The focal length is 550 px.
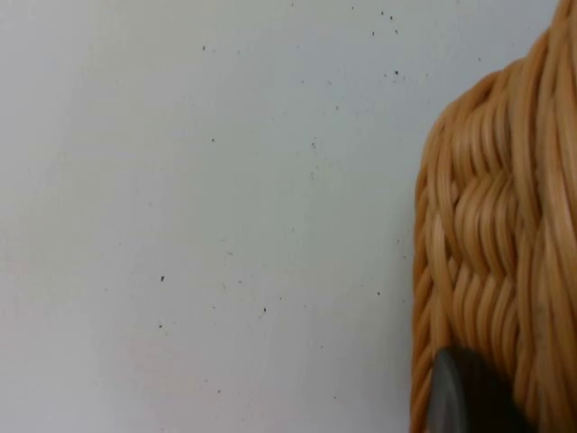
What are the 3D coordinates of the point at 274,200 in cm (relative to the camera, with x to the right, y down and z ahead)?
(-0.6, -0.9, 19.5)

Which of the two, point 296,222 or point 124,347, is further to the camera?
point 296,222

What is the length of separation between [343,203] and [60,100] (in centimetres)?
10.3

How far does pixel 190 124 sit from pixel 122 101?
0.022 meters

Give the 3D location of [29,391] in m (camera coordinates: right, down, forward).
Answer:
(-0.074, 0.047, 0.158)

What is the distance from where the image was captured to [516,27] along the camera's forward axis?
256 mm

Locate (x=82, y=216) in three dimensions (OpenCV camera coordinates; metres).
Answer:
(-0.061, -0.003, 0.163)

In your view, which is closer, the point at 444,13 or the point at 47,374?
the point at 47,374

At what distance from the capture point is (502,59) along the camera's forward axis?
0.251 meters

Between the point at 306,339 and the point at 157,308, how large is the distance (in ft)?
0.189

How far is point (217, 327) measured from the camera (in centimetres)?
18.6

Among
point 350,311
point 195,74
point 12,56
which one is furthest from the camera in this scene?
point 350,311

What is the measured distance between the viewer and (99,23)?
0.164 meters

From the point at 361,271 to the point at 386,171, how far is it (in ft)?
0.134

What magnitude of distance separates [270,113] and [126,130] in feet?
0.166

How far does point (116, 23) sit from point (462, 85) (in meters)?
0.144

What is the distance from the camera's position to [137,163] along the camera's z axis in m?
0.171

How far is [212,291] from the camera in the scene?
0.185m

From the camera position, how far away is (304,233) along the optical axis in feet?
0.661

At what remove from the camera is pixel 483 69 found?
0.245 metres

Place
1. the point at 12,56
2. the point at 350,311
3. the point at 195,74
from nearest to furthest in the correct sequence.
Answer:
the point at 12,56, the point at 195,74, the point at 350,311

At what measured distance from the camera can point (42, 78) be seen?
15.7cm

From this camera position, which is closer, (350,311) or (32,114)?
(32,114)
